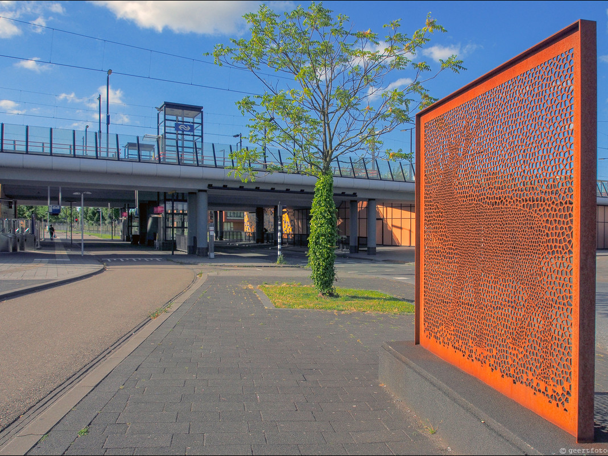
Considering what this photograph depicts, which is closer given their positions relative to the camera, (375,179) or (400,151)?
(400,151)

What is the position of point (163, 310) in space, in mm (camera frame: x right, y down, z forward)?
(-2635, 1554, 8913)

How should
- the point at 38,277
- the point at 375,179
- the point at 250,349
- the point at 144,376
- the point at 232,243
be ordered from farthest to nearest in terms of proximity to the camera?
1. the point at 232,243
2. the point at 375,179
3. the point at 38,277
4. the point at 250,349
5. the point at 144,376

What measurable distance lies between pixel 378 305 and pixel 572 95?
7.23 meters

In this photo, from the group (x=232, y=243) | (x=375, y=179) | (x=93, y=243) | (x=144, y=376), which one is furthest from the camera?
(x=232, y=243)

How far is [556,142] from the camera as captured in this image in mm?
2644

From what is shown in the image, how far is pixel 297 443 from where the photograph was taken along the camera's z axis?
3.14 m

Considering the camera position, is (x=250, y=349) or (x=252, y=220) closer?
(x=250, y=349)

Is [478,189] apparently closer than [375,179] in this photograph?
Yes

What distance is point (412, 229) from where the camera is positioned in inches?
1771

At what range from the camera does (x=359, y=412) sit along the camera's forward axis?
3723mm

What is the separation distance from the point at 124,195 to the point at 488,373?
38.8 metres

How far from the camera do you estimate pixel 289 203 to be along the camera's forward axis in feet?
134

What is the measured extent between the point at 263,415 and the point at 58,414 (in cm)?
156

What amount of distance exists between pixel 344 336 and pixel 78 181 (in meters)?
22.6

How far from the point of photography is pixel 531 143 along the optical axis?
290 centimetres

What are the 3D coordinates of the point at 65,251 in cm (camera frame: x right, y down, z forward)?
(-1602, 159, 3209)

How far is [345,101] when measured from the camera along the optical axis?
36.8ft

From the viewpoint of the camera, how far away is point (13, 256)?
24.4 metres

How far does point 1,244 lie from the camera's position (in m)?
26.6

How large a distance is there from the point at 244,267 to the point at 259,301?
42.1 ft

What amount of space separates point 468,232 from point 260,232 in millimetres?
49347

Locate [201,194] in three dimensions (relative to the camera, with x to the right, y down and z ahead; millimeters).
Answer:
(-6177, -2044, 28631)
